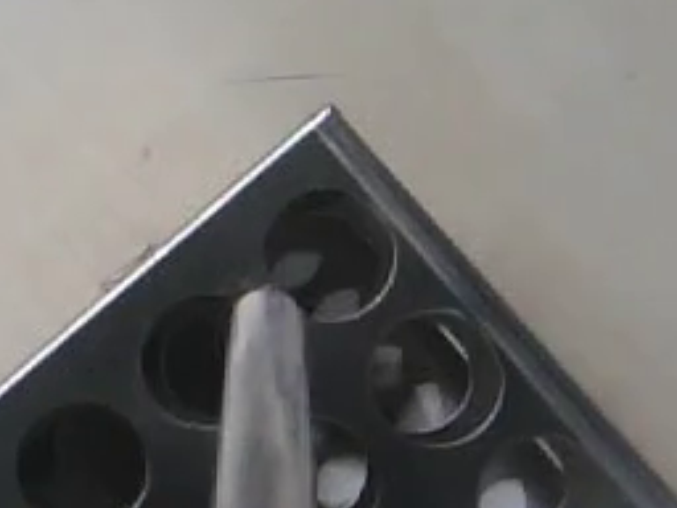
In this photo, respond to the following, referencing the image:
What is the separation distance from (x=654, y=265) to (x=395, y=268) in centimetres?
10.8

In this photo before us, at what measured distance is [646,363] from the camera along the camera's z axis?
29.0 centimetres

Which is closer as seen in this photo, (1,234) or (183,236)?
(183,236)

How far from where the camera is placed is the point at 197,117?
0.293m

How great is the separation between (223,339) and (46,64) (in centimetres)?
11.4

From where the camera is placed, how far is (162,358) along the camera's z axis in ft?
0.669

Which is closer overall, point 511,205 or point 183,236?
point 183,236

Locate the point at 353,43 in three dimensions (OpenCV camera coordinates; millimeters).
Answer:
(3, -47, 296)

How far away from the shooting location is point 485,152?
294 millimetres

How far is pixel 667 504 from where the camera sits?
20.1 cm

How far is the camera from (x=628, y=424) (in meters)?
0.288

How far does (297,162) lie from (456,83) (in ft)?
0.327

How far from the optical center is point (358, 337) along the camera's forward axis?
202mm

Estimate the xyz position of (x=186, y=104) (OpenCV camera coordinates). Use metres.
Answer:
(-0.034, -0.034, 0.294)

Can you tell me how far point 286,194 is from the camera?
0.204 metres

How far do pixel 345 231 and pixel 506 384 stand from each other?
0.035 metres

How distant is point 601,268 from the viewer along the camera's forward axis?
0.292m

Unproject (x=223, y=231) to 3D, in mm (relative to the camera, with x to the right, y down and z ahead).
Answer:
(-18, -4, 203)

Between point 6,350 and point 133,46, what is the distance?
7.4 cm

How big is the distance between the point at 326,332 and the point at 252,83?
0.107 metres
